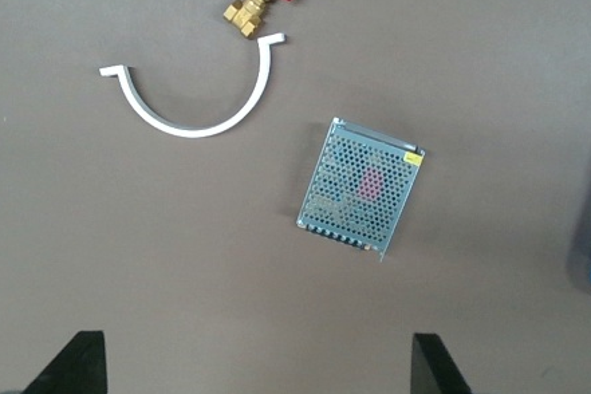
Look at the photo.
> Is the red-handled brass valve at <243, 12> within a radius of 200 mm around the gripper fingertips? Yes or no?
no
